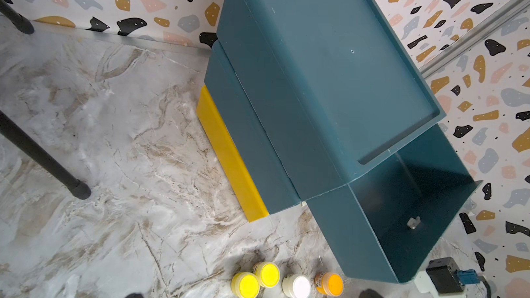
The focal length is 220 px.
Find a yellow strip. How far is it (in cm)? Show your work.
Pixel: (219, 136)
Opposite edges: (200, 96), (259, 218)
Size in the image = √((259 − 200)² + (218 − 96)²) = 136 px
Actual size ≈ 19.4 cm
Depth = focal length × actual size / size in the image = 220 × 19.4 / 136 = 31.4 cm
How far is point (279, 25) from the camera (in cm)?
18.8
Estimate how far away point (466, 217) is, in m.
0.628
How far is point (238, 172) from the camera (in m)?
0.323
